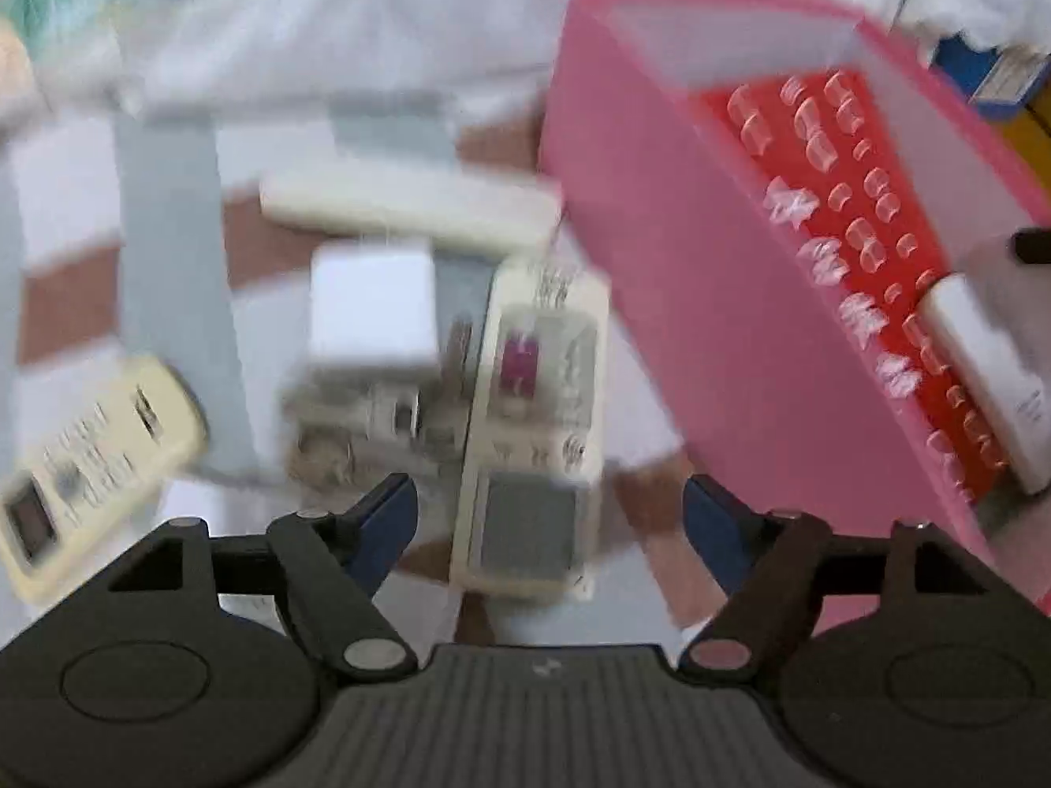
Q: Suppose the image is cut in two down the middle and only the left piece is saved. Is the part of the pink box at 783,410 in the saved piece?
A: No.
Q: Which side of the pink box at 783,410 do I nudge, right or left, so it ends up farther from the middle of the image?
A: Left.
